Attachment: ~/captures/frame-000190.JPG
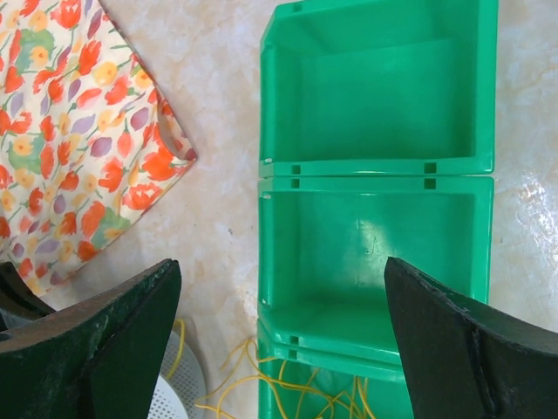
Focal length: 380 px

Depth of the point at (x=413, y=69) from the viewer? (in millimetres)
302 mm

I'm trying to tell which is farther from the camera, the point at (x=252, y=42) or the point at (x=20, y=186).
the point at (x=20, y=186)

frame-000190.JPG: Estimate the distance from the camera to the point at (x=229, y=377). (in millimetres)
391 mm

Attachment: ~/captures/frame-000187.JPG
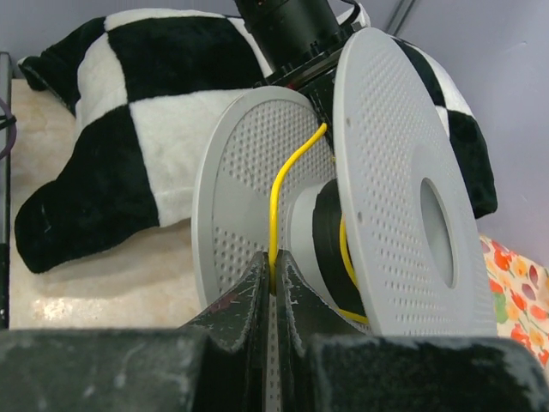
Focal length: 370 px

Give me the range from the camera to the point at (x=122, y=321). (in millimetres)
407 mm

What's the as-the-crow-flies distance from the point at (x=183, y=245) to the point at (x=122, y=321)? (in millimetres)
118 mm

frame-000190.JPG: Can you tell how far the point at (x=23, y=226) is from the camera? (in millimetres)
520 mm

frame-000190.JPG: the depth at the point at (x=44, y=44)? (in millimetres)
483 mm

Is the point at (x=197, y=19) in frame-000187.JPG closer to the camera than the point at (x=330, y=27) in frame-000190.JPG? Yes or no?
no

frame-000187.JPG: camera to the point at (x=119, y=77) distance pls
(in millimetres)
404 mm

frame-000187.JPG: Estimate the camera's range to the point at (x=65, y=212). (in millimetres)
368 mm

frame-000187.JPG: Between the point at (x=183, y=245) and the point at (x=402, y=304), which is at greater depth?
the point at (x=183, y=245)

